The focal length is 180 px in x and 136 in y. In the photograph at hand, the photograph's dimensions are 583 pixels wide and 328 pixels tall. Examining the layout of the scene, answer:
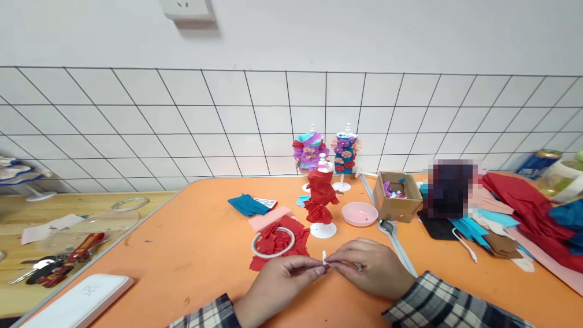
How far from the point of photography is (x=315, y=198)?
1.006ft

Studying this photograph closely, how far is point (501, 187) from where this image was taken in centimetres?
36.7

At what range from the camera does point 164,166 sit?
27.46 inches

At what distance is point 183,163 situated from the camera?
2.272ft

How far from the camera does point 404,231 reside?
36.9 cm

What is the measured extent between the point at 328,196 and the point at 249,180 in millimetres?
396

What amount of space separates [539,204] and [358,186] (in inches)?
16.64

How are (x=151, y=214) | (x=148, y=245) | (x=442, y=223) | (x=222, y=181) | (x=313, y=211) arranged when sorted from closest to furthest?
(x=313, y=211)
(x=442, y=223)
(x=148, y=245)
(x=151, y=214)
(x=222, y=181)

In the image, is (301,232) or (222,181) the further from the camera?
(222,181)

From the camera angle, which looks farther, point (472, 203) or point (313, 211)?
point (472, 203)

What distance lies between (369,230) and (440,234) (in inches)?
6.28

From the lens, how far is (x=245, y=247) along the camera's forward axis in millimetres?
380

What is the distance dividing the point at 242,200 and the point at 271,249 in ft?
0.702

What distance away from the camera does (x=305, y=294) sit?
27.3cm

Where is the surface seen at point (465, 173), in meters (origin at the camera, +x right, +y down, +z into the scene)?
(0.380, 0.026, 0.332)

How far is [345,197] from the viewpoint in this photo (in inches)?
20.18

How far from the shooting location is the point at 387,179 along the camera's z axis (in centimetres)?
47.8

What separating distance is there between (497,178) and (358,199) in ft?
1.279

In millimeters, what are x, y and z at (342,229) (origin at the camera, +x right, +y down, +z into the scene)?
(119, 204, 390)

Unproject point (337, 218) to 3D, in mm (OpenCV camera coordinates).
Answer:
(115, 183, 427)

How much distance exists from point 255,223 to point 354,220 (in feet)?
0.800

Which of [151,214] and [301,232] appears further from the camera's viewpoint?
[151,214]

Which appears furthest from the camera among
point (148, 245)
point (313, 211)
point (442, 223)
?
point (148, 245)
